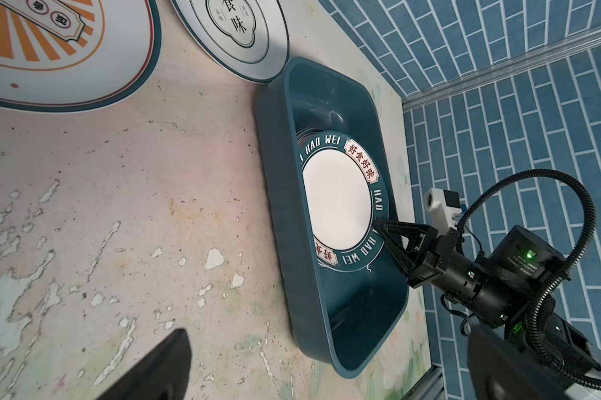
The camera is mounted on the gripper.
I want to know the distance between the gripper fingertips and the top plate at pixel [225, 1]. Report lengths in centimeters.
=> Around 37.9 cm.
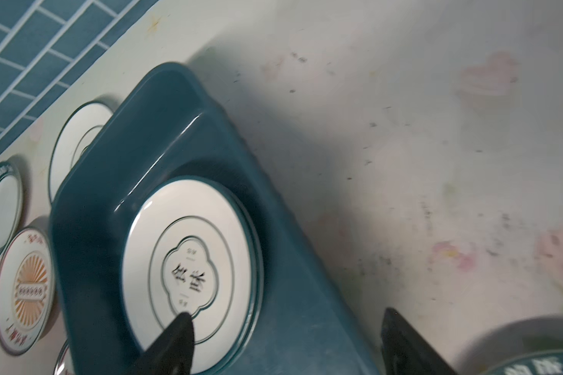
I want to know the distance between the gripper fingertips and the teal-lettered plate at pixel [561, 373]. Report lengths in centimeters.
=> Around 18.4 cm.
